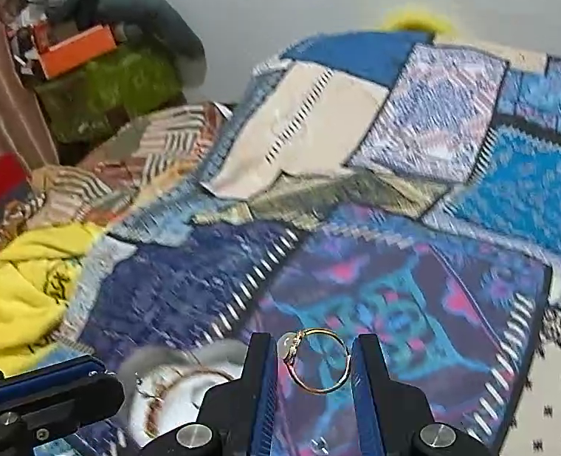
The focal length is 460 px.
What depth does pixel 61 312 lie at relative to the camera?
1.723 ft

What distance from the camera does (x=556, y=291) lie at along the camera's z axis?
11.44 inches

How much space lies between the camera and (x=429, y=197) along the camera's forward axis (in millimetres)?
445

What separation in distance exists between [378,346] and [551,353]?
0.206 metres

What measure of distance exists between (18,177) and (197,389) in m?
1.196

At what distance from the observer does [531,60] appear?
656 millimetres

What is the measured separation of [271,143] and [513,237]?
374mm

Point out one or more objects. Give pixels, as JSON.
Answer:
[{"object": "gold ring", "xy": [317, 359]}]

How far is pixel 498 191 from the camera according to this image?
0.502m

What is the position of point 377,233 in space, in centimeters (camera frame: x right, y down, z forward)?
(8.1, 0.4, 37.6)

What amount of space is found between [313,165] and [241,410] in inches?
21.71

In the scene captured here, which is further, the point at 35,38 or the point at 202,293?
the point at 35,38

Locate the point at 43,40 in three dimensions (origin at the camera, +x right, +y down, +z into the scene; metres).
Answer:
(-0.909, -0.713, 1.468)

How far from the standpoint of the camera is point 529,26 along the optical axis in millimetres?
1147

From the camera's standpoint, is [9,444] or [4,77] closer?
[9,444]

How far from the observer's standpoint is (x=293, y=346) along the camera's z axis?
1.008ft

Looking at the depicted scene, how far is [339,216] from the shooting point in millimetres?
410

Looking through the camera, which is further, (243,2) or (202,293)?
(243,2)
